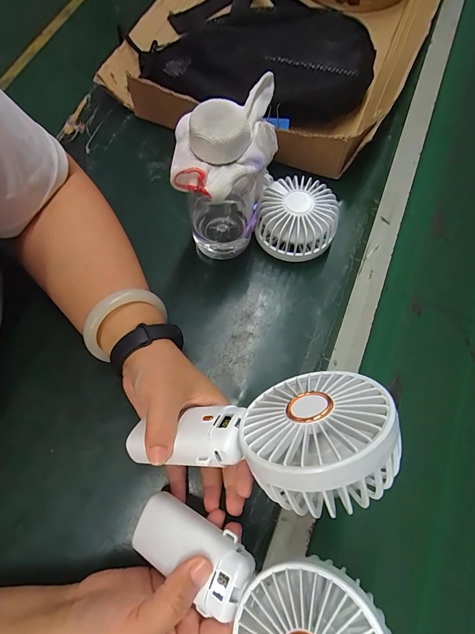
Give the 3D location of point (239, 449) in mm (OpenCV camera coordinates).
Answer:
(1, 85, 207)

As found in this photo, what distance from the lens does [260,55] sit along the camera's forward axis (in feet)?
1.30

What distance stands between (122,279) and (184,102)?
0.23 metres

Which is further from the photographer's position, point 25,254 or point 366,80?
point 366,80

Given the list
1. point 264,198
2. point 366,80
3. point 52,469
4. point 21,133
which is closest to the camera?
point 21,133

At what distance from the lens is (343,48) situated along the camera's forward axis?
0.41 m

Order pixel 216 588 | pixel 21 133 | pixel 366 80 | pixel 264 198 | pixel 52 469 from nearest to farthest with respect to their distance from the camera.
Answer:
pixel 216 588 → pixel 21 133 → pixel 52 469 → pixel 264 198 → pixel 366 80

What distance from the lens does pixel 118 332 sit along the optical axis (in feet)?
0.93

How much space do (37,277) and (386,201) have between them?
1.368 feet

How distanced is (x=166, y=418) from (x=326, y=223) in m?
0.24

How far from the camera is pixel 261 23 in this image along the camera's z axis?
1.297 feet

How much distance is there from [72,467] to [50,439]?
0.03 m

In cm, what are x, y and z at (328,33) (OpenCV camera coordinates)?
(10.5, -32.6, 40.1)

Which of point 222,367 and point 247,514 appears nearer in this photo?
point 247,514

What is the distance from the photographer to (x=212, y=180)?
0.25 metres

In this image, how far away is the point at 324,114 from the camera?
397 mm

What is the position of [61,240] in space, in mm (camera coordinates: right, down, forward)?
(-152, -66, 290)

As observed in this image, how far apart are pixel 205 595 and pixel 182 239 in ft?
1.04

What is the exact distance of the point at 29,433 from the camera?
300 millimetres

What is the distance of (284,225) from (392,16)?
426 mm

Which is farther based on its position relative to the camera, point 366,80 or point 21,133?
point 366,80

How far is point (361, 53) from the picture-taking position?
0.40 m

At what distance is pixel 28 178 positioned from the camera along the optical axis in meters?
0.27
